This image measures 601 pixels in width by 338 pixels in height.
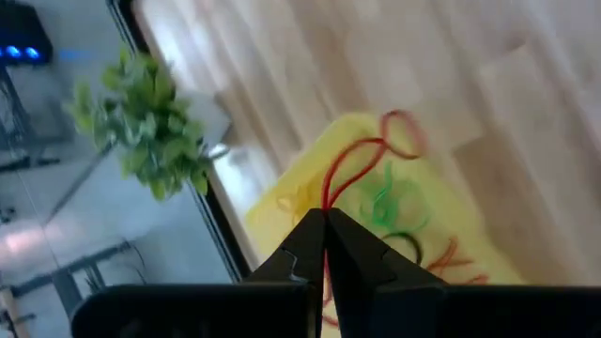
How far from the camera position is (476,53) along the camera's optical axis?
23.2 cm

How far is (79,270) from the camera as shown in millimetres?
2596

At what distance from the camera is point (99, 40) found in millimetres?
2247

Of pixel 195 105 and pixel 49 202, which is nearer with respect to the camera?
pixel 195 105

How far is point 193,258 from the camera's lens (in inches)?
88.33

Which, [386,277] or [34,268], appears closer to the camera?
[386,277]

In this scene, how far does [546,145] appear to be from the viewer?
0.221m

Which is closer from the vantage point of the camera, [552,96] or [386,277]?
[386,277]

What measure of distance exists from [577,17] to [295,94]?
0.234 m

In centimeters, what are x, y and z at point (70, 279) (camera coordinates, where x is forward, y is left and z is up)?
(241.4, 186.1, -86.4)

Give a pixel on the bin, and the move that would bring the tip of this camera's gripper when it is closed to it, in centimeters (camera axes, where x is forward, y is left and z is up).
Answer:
(441, 203), offset (16.3, -11.5, -0.9)

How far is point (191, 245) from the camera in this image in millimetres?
2219

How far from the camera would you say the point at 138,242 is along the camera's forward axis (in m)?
2.688

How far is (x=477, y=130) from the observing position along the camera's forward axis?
0.801 feet

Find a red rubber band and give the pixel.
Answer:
(362, 161)

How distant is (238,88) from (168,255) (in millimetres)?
2423

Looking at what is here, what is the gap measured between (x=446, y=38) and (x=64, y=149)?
3.875 meters

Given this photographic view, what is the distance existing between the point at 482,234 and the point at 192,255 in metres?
2.271

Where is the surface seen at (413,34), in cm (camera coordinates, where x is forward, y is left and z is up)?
(25.4, -9.3, 11.6)
